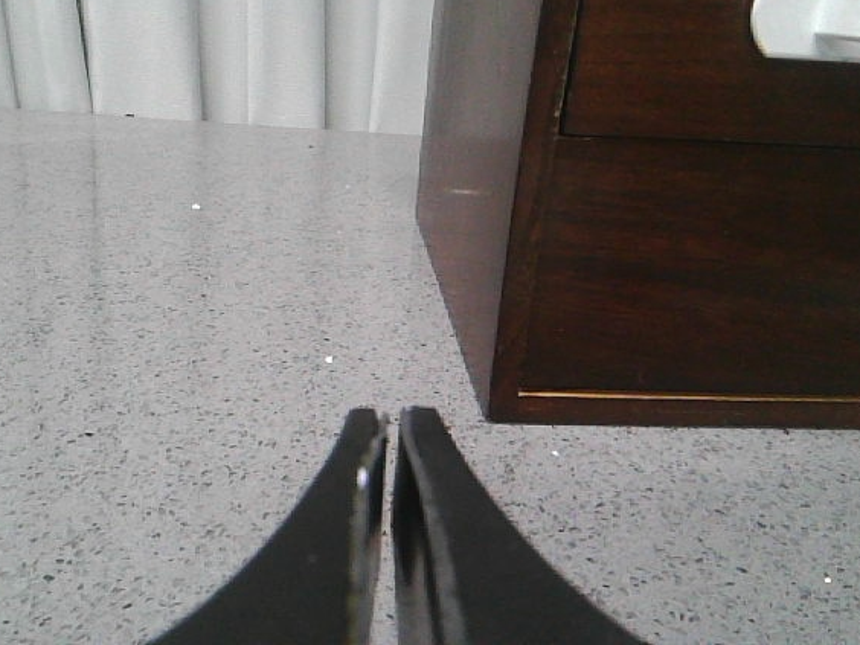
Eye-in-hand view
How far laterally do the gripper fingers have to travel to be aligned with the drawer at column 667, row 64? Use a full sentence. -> The TCP must translate sideways to align with the drawer at column 667, row 64, by 9.3 cm to the right.
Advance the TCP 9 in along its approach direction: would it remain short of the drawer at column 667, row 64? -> No.
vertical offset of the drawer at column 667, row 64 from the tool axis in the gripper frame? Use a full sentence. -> In the gripper's frame, the vertical correction needed to align with the drawer at column 667, row 64 is 4.1 cm up.
